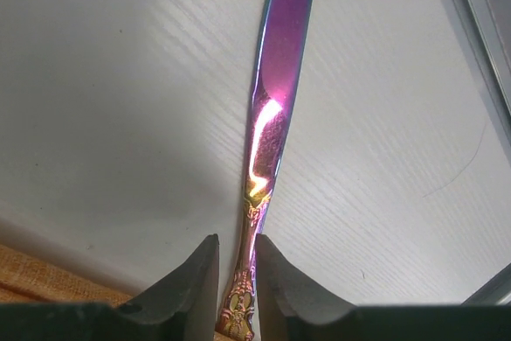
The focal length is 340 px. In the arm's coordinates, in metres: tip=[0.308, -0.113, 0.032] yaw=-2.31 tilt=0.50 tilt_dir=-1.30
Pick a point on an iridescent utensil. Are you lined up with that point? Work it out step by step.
Iridescent utensil: pixel (288, 5)
Spot straight below the gripper: (225, 223)
Error right in the image: about 0.025 m
Error up in the image: about 0.092 m
Image right, in the arm's axes = (cos(yaw), sin(yaw)) = (cos(-2.31), sin(-2.31)) = (-0.674, -0.739)
Image up, in the arm's axes = (-sin(yaw), cos(yaw)) = (0.739, -0.674)
Move = error right * image right + error up * image up = 0.025 * (-0.674, -0.739) + 0.092 * (0.739, -0.674) = (0.051, -0.080) m
Target = tip + move = (0.308, -0.113) + (0.051, -0.080) = (0.359, -0.193) m
Distance to move = sqrt(0.051^2 + (-0.080)^2) = 0.095 m
Lined up (within 0.02 m)? 0.095 >= 0.02, so no
